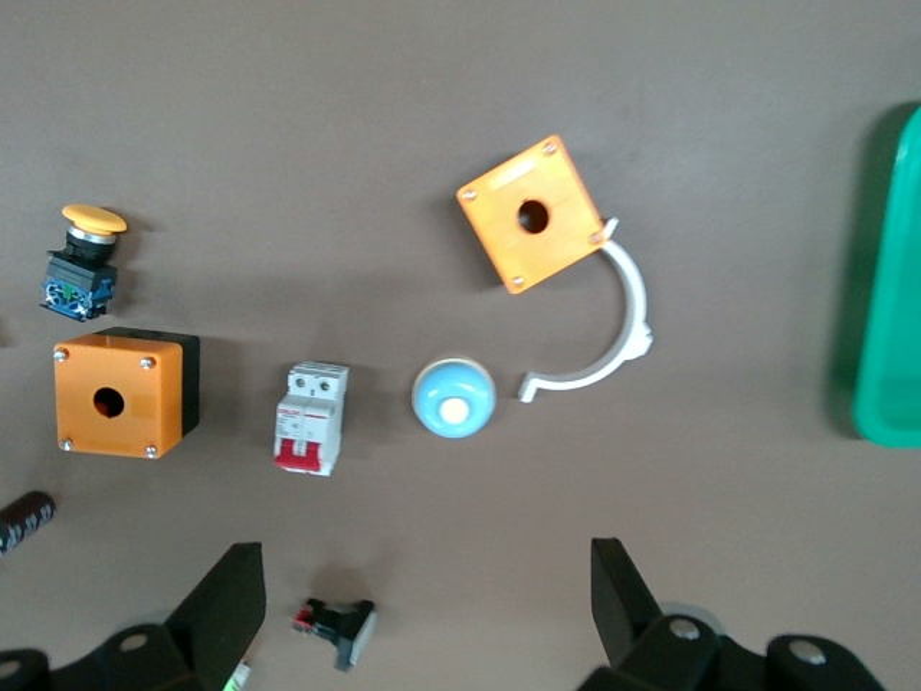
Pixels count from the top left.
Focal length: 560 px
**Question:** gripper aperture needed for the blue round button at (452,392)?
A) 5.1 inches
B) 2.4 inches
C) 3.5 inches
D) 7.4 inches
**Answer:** B

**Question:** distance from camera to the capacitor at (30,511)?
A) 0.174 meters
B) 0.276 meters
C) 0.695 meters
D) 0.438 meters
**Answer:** D

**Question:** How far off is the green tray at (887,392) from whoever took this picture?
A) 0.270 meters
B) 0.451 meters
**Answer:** B

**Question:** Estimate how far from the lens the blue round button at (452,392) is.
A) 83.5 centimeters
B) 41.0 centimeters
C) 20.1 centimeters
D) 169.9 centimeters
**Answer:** B

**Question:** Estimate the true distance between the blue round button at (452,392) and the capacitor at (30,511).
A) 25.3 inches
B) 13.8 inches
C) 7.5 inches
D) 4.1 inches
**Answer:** B

